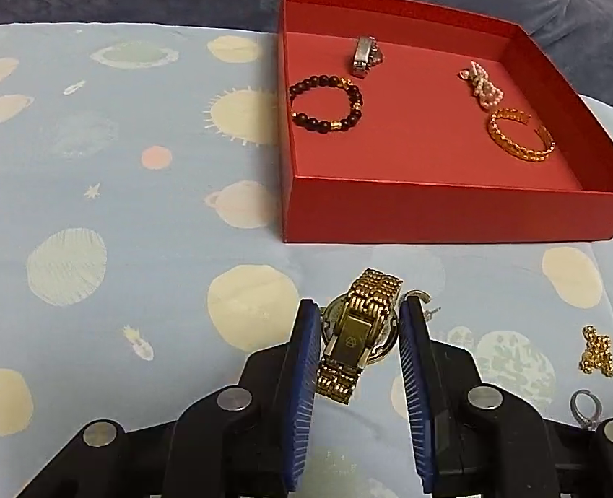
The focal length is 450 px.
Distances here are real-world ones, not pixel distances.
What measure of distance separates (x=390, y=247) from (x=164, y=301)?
0.409ft

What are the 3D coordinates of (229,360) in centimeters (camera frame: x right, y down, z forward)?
(-3.6, 5.1, 19.8)

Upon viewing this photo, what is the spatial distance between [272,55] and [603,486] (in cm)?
36.7

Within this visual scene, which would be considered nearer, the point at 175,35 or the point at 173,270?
the point at 173,270

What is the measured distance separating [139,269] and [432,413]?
17.9 cm

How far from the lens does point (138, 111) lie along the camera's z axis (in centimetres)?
28.5

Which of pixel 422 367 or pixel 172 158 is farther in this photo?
pixel 172 158

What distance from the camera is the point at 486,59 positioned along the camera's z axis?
0.405m

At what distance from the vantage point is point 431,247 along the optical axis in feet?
0.830

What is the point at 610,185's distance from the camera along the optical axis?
272 mm

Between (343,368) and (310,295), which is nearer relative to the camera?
(343,368)

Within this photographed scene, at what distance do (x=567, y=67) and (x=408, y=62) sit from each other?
0.651m

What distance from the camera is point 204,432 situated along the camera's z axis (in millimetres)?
71

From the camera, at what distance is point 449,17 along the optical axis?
14.49 inches

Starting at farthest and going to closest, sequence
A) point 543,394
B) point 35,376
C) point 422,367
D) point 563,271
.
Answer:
point 563,271, point 543,394, point 35,376, point 422,367

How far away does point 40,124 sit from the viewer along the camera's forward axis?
0.870ft

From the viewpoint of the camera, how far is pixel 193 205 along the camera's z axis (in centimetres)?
24.6

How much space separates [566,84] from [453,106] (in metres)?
0.104

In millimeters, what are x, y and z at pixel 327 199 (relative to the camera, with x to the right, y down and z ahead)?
(10, -24, 213)

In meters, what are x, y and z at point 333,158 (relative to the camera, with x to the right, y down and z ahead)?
(0.017, -0.058, 0.284)

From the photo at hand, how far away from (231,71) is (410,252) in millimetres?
199

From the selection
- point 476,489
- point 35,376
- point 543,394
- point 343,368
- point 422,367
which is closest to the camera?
point 476,489

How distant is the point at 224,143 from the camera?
0.915ft
